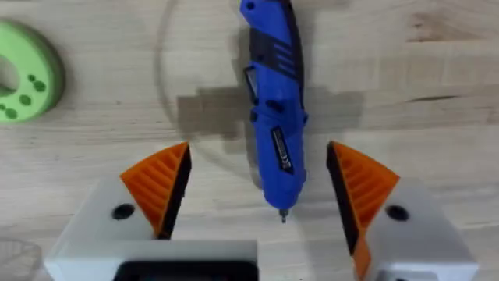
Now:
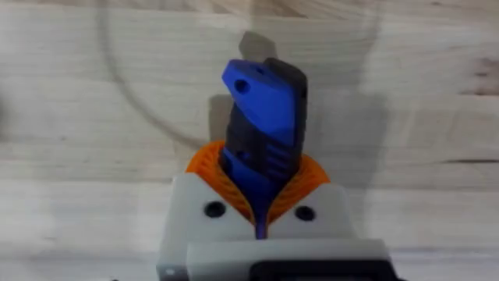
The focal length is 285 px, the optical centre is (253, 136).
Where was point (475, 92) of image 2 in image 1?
[418, 39]
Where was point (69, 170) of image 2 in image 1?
[119, 132]
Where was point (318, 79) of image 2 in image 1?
[304, 37]
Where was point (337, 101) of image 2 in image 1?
[321, 55]
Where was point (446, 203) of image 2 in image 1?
[420, 140]
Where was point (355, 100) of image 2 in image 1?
[333, 52]
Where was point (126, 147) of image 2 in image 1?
[165, 106]
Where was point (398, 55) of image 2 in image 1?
[357, 15]
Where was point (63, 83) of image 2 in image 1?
[123, 55]
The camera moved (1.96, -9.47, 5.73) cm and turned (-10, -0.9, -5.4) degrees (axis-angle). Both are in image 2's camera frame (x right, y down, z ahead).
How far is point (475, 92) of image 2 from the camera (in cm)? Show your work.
Match in image 1: (418, 39)
Lens distortion: small
With the camera's turn undone = (418, 39) rotated by (10, 0.9, 5.4) degrees = (448, -4)
Parallax in y = -4 − 92 = -96 px
Pixels from centre = -4 − 136 = -140 px
Depth = (focal length × move down − pixels from centre × move ahead) / parallax = (285 × (-9.47) − (-140) × 5.73) / (-96) = (-2698.95 − (-802.2)) / (-96) = -1896.75 / (-96) = 19.8 cm
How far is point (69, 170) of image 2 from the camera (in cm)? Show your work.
Match in image 1: (119, 132)
Lens distortion: small
With the camera's turn undone = (119, 132) rotated by (10, 0.9, 5.4) degrees = (125, 69)
Parallax in y = 69 − 170 = -101 px
Pixels from centre = 69 − 136 = -67 px
Depth = (focal length × move down − pixels from centre × move ahead) / parallax = (285 × (-9.47) − (-67) × 5.73) / (-101) = (-2698.95 − (-383.91)) / (-101) = -2315.04 / (-101) = 22.9 cm
